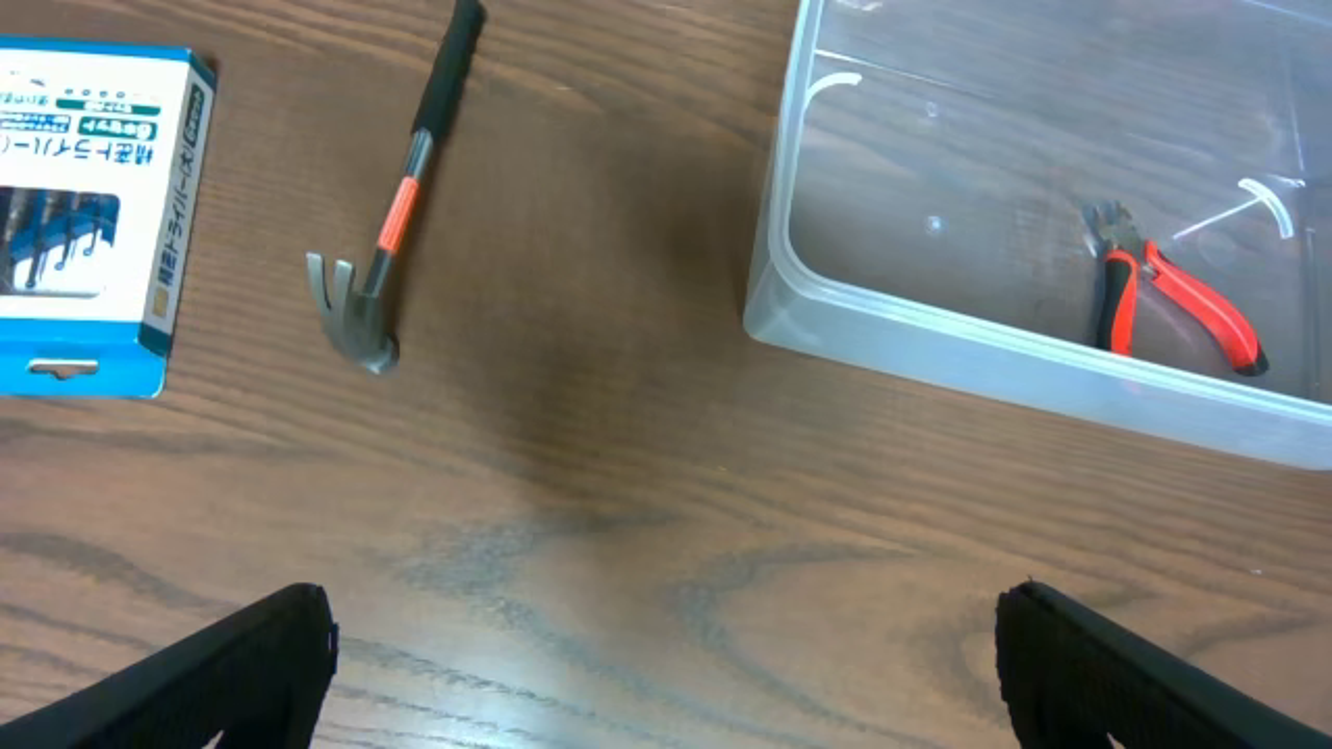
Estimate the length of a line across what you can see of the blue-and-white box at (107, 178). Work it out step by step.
Actual size ~ 15.0 cm
Edge pixels: (107, 44), (107, 396)
Apparent size = 396 - 44 = 352 px
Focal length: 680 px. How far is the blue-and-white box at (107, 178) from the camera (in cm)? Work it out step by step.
Depth = focal length * actual size / apparent size = 680 * 15.0 / 352 = 29.0 cm
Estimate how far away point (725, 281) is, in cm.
31.5
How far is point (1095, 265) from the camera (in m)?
0.339
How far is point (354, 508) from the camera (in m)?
0.275
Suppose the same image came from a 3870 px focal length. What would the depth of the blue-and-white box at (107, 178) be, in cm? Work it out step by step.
Depth = focal length * actual size / apparent size = 3870 * 15.0 / 352 = 164.9 cm
